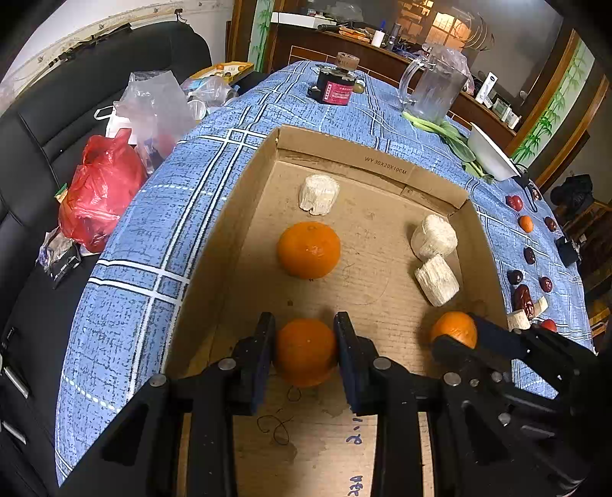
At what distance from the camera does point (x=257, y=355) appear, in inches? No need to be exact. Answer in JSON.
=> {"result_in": 3}
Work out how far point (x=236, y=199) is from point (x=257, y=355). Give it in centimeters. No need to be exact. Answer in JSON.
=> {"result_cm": 9}
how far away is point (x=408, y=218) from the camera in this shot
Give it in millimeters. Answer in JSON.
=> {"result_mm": 203}
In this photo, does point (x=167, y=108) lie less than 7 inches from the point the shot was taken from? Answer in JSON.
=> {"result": false}
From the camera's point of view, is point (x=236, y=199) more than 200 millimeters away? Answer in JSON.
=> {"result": false}
